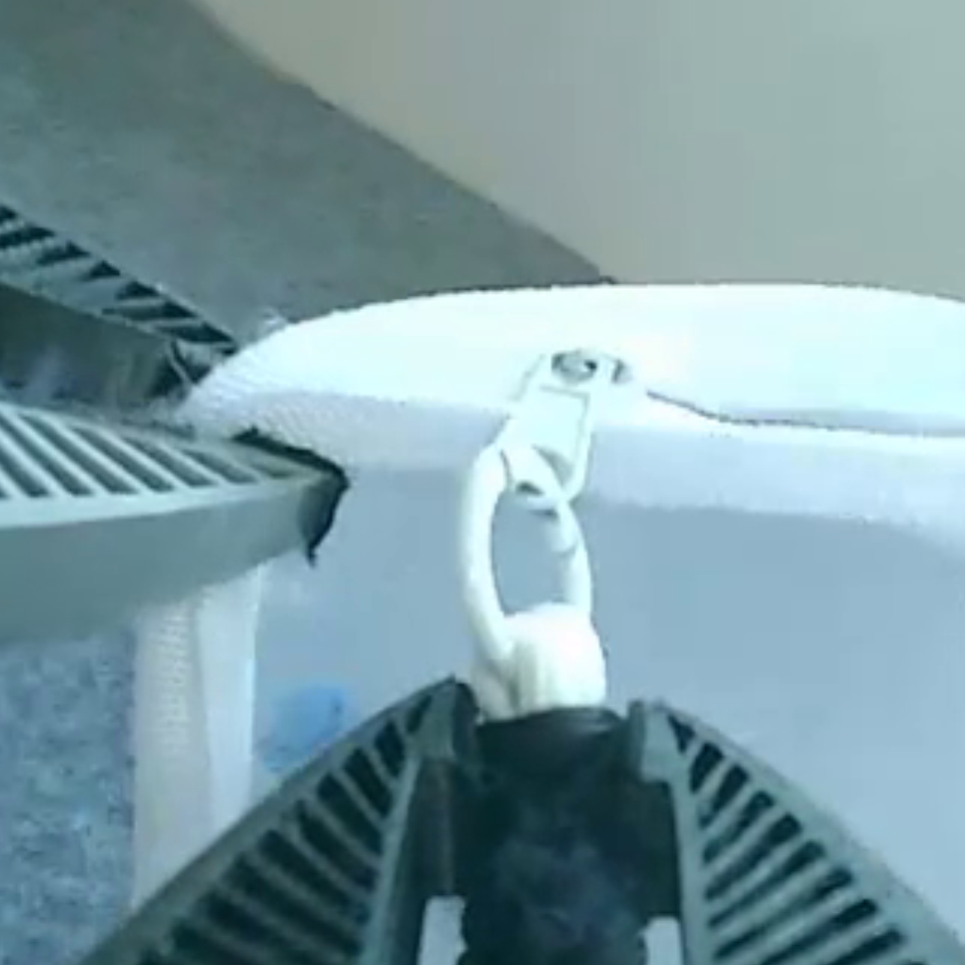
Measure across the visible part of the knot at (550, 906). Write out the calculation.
Real span ≈ 1.5 cm
Endpoints: (466, 902), (645, 911)
Apparent span = √((645 - 466)² + (911 - 902)²) = 179 px
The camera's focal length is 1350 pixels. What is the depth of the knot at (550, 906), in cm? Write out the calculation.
Distance from the camera = focal length · real span / apparent span = 1350 · 1.5 / 179 = 11.3 cm
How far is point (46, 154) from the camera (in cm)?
56.0
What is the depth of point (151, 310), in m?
0.15
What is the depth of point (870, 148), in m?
0.53
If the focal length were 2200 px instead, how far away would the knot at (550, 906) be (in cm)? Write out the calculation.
Distance from the camera = focal length · real span / apparent span = 2200 · 1.5 / 179 = 18.4 cm
